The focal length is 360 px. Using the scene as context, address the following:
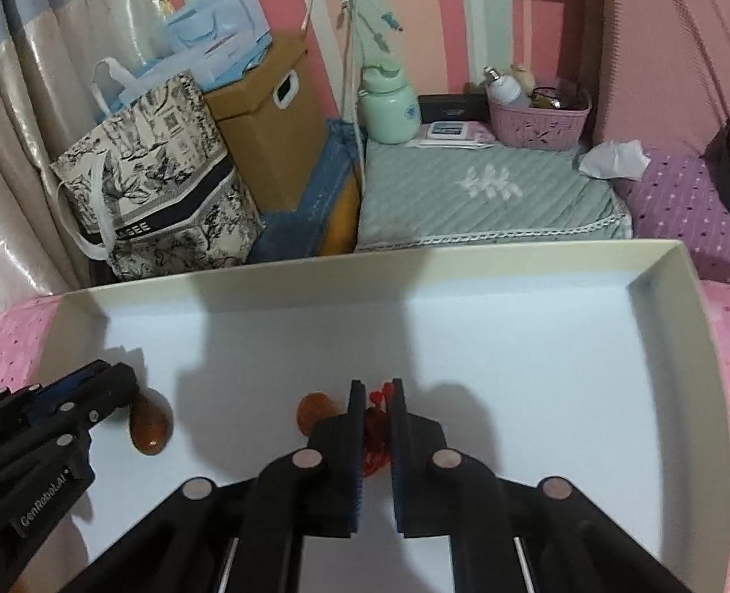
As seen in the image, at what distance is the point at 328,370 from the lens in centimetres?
14.3

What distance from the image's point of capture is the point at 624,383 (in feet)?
0.371

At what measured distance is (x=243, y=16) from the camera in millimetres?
476

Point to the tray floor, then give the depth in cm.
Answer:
[548,357], 12.6 cm

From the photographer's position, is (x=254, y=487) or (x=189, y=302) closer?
(x=254, y=487)

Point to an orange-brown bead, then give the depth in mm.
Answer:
(314,410), 131 mm

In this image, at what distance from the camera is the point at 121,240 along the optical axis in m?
0.440

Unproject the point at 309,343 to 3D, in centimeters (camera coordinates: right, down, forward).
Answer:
(-2.4, 2.0, 15.1)

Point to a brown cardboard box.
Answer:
[269,118]

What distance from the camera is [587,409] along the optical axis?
0.113 m

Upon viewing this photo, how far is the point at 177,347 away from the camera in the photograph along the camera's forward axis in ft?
0.536

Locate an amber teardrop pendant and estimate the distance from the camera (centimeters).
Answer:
(149, 423), 14.0 centimeters

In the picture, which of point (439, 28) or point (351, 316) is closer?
point (351, 316)

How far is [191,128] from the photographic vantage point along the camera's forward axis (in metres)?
0.378

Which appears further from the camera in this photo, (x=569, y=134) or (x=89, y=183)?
(x=569, y=134)

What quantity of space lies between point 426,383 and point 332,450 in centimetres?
6.0

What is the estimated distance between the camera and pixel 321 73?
2.077 ft

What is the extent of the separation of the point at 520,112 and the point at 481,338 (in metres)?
0.574

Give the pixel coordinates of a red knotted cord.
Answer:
(378,429)

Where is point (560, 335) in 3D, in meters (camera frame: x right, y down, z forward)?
(0.078, 0.016, 0.129)

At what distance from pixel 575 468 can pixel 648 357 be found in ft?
0.184

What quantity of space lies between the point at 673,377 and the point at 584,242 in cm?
6.7
